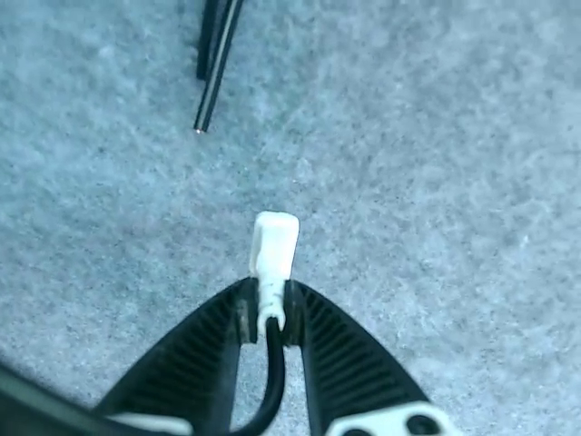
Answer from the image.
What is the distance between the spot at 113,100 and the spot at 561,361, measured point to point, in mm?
Around 218 millimetres.
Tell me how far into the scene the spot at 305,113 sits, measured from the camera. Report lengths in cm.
Around 14.6 centimetres.
